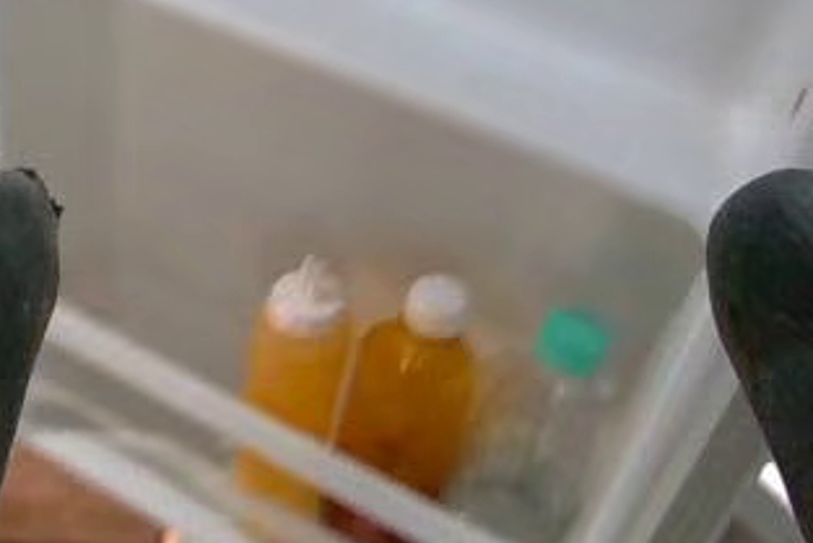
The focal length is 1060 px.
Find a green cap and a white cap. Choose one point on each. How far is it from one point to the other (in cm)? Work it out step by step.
Green cap: pixel (570, 346), depth: about 47.7 cm
White cap: pixel (437, 300), depth: about 49.8 cm
Difference across the image: about 6.0 cm
Depth difference = 49.8 - 47.7 = 2.1 cm
Total distance = sqrt(difference across the image^2 + depth difference^2) = sqrt(6.0^2 + 2.1^2) = 6.4 cm
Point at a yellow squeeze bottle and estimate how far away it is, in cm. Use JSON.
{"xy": [300, 341], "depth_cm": 52.8}
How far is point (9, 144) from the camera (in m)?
0.513
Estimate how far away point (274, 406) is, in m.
0.554
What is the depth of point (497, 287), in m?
0.498
